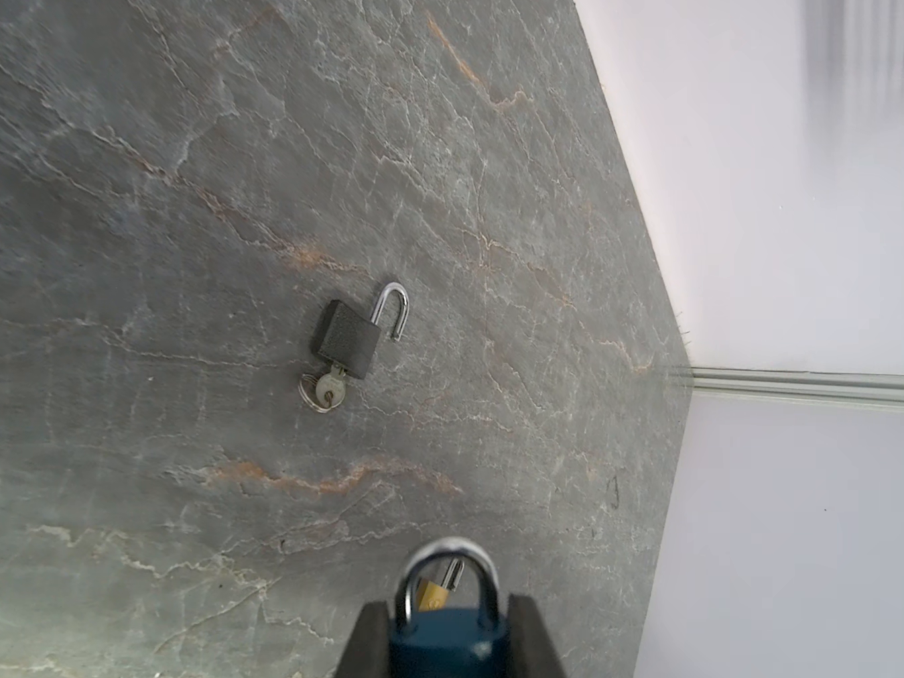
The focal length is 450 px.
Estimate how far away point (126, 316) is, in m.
0.169
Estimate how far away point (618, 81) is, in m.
0.475
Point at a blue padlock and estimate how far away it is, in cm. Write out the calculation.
Location: (449, 647)
Edges: (390, 646), (508, 646)
Size in the image = 508 - 390 = 118 px
Actual size ~ 2.1 cm
Distance = focal length * actual size / size in the image = 450 * 2.1 / 118 = 8.0 cm
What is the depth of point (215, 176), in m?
0.191
